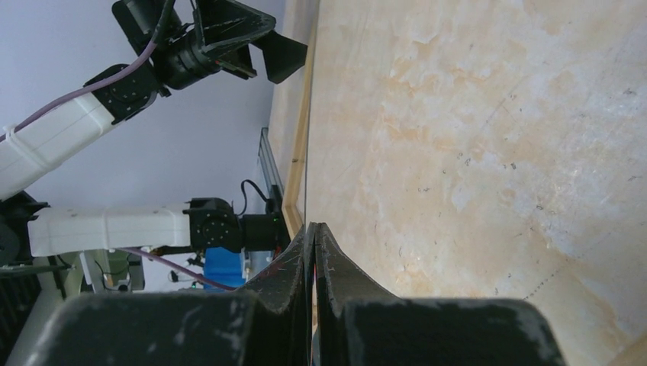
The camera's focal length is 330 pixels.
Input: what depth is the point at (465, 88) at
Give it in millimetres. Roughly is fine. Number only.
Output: 178
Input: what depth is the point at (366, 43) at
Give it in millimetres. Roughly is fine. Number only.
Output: 290
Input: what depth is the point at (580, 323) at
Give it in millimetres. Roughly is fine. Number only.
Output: 122
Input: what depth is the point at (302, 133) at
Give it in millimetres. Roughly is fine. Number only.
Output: 459
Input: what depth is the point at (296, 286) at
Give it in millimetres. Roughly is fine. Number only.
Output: 80
